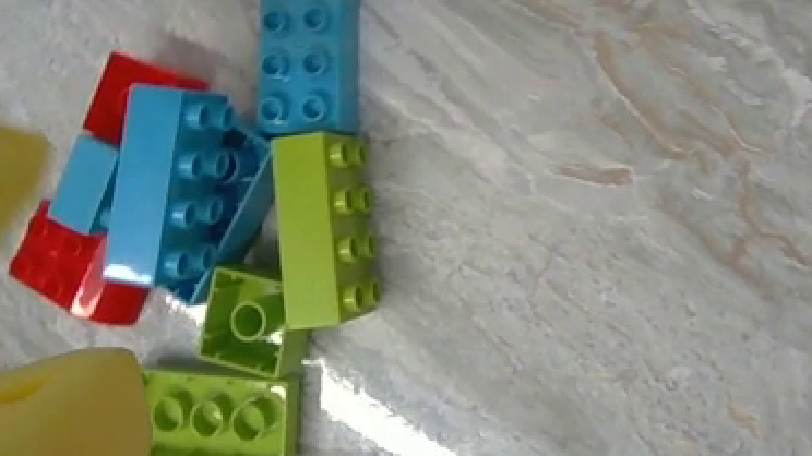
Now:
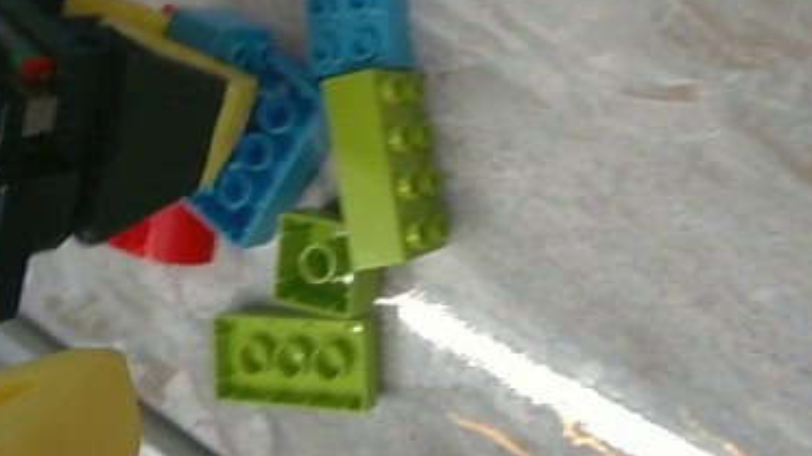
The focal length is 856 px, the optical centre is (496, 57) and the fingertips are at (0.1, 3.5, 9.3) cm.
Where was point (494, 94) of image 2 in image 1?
[436, 165]
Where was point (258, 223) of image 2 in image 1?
[191, 277]
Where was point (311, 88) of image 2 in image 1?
[258, 146]
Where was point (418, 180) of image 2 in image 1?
[358, 243]
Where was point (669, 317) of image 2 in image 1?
[589, 390]
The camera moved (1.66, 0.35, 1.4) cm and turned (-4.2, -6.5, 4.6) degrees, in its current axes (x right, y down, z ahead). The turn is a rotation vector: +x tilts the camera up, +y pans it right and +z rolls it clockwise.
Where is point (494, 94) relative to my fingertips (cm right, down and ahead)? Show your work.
Same point in image 1: (436, 165)
Lens distortion: small
Corrected for the turn = (436, 165) rotated by (4.2, 6.5, -4.6) degrees = (540, 102)
Disparity in x = 540 - 494 = 46 px
Pixels from centre = 540 - 496 = 44 px
Depth = (focal length × move right - pixels from centre × move ahead) / disparity = (856 × 1.66 - 44 × 1.4) / 46 = (1420.96 - 61.6) / 46 = 1359.36 / 46 = 29.6 cm
Right of the camera = (x - centre x) × depth / focal length = (494 - 496) × 29.6 / 856 = -0.1 cm
Down from the camera = (y - centre y) × depth / focal length = (94 - 57) × 29.6 / 856 = 1.3 cm
From the fingertips = (right, down, depth) - fingertips = (-0.1, 1.3, 29.6) - (0.1, 3.5, 9.3) = (-0.2, -2.2, 20.3) cm
If I closed now, would that point be between the fingertips? no
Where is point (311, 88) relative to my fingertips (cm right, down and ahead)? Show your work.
Same point in image 1: (258, 146)
Lens distortion: small
Corrected for the turn = (258, 146) rotated by (4.2, 6.5, -4.6) degrees = (366, 96)
Disparity in x = 366 - 311 = 55 px
Pixels from centre = 366 - 496 = -130 px
Depth = (focal length × move right - pixels from centre × move ahead) / disparity = (856 × 1.66 - (-130) × 1.4) / 55 = (1420.96 - (-182)) / 55 = 1602.96 / 55 = 29.1 cm
Right of the camera = (x - centre x) × depth / focal length = (311 - 496) × 29.1 / 856 = -6.3 cm
Down from the camera = (y - centre y) × depth / focal length = (88 - 57) × 29.1 / 856 = 1.1 cm
From the fingertips = (right, down, depth) - fingertips = (-6.3, 1.1, 29.1) - (0.1, 3.5, 9.3) = (-6.4, -2.4, 19.8) cm
If I closed now, would that point be between the fingertips? no
